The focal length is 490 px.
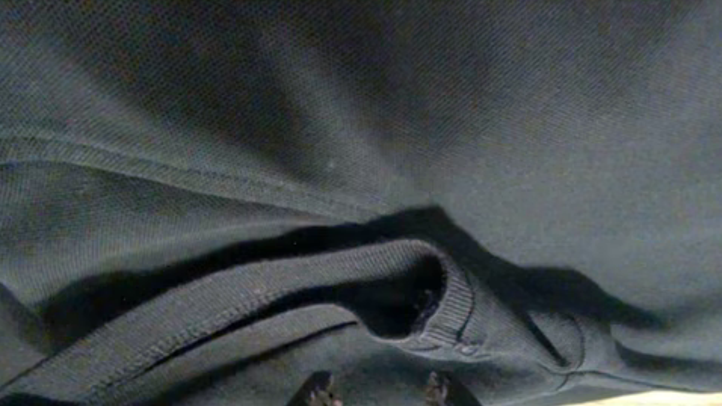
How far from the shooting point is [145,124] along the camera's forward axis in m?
0.111

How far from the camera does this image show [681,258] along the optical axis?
16.2 centimetres

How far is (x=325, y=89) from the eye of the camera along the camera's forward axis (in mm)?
117

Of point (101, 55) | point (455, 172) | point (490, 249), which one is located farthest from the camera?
point (490, 249)

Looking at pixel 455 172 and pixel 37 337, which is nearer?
pixel 455 172

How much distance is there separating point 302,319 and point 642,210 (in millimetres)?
107

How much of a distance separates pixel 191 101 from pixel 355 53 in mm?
39

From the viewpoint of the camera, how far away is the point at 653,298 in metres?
0.171

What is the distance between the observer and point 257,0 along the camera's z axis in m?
0.109

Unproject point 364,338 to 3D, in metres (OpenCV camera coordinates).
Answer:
(0.001, 0.044, 0.156)

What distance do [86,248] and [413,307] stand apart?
9.0 centimetres

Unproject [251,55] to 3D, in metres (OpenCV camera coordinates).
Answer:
(-0.024, -0.033, 0.113)

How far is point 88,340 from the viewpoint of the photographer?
5.38 inches

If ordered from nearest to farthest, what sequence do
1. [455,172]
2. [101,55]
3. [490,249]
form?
1. [101,55]
2. [455,172]
3. [490,249]

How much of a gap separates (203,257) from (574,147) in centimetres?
10.6

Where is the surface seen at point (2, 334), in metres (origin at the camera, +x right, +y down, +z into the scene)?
(-0.113, 0.041, 0.157)

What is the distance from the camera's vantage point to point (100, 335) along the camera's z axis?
0.137 m

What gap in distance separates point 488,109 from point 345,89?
0.035 m

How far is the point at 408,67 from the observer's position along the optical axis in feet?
0.385

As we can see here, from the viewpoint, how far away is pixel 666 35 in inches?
4.74

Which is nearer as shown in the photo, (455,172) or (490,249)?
(455,172)

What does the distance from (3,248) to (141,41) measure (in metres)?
0.063
